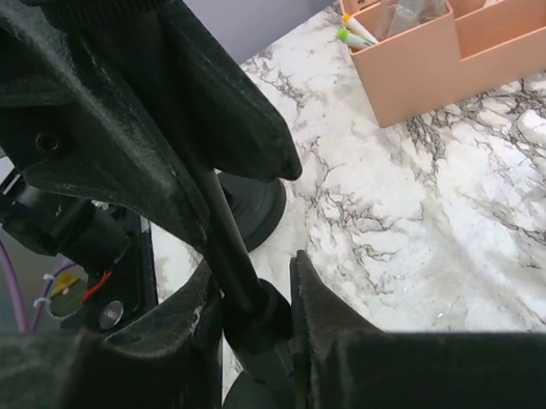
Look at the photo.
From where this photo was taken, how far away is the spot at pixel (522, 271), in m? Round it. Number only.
0.26
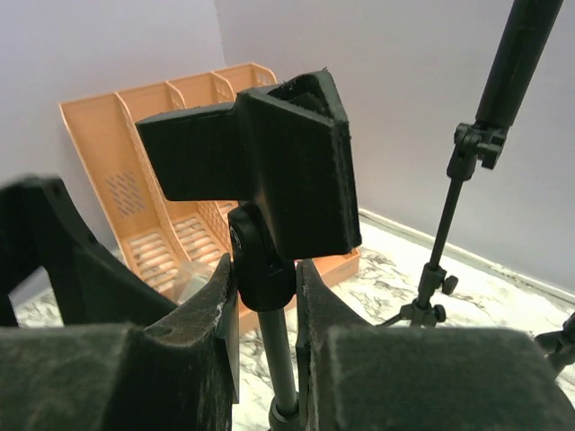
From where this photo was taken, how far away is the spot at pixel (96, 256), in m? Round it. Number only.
0.19
